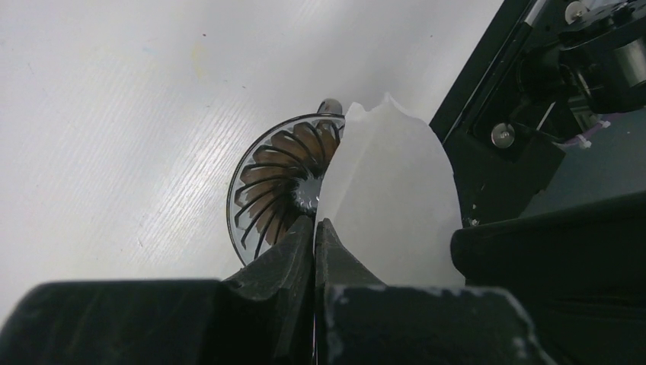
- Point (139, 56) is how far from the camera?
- ~31.3 centimeters
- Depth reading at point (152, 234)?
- ~33.0 centimeters
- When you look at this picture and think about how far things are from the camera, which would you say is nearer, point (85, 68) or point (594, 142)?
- point (85, 68)
